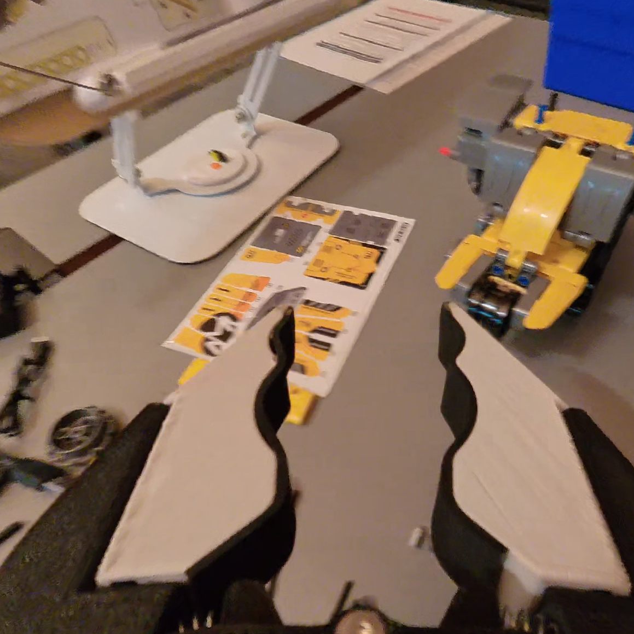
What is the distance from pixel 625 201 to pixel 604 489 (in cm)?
18.8

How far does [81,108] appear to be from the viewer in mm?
289

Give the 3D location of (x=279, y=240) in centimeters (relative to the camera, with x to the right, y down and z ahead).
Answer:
(-2.8, -6.3, 39.6)

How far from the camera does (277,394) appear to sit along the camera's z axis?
0.337 feet

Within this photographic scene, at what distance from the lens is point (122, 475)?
0.079 meters

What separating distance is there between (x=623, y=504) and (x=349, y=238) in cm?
33.6

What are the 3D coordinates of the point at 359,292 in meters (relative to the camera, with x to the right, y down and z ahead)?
(0.036, -0.016, 0.342)

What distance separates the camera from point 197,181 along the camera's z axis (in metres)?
0.452

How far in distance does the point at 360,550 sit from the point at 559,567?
0.186m

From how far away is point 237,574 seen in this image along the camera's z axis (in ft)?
0.212

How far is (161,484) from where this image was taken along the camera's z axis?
7.7 centimetres

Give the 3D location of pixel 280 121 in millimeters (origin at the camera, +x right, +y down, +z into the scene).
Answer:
(-35, -215, 527)

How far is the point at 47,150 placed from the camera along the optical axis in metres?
2.193

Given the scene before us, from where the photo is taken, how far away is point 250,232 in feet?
1.346

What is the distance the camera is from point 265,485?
7.4 centimetres
